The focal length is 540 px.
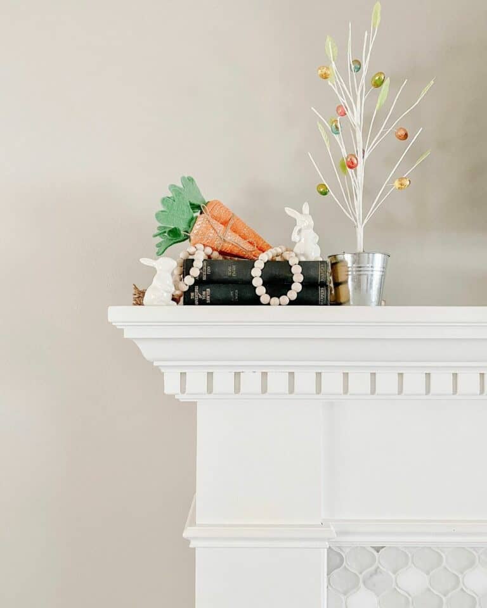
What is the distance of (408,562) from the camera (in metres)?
0.77

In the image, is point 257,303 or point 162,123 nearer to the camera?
point 257,303

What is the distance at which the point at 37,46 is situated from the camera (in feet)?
3.70

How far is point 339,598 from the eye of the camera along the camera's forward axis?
0.77 m

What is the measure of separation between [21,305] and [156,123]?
1.53 ft

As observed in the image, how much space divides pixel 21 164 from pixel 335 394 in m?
0.81

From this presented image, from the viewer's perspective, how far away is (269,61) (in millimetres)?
1104

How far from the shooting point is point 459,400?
2.49 ft

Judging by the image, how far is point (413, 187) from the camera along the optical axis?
3.57 ft

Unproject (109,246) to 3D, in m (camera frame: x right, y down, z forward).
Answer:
(-0.28, -0.12, 1.11)

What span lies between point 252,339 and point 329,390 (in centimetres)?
13

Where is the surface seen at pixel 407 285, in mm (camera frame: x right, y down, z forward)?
(325, -36, 1072)

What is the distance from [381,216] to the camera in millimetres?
1081

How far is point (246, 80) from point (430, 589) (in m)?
0.96

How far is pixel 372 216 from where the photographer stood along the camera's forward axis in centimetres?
108

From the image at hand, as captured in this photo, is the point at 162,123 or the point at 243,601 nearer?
the point at 243,601

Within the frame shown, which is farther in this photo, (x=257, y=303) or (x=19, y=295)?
(x=19, y=295)

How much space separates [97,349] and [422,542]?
69 centimetres

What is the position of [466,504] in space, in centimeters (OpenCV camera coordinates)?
(31, 28, 76)

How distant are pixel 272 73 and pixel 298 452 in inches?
30.2

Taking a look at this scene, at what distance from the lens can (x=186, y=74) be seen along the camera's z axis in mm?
1111
